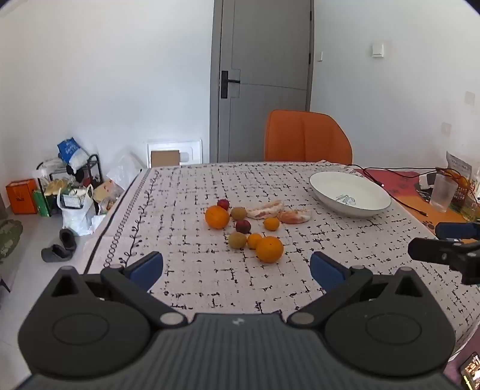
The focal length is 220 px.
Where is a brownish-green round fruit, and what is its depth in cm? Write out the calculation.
Pixel: (237, 240)
Edge pixels: (228, 240), (246, 240)
Span in pixels = 246 - 228 = 18 px
Real span ~ 2.7 cm
Distance = focal length * real span / span in pixels = 220 * 2.7 / 18 = 33.0 cm
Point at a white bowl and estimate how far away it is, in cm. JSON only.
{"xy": [350, 195], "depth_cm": 50.8}
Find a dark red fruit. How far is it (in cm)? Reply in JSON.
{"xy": [242, 226], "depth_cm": 36.8}
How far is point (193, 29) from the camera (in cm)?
136.7
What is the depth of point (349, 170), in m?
0.663
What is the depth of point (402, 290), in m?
0.072
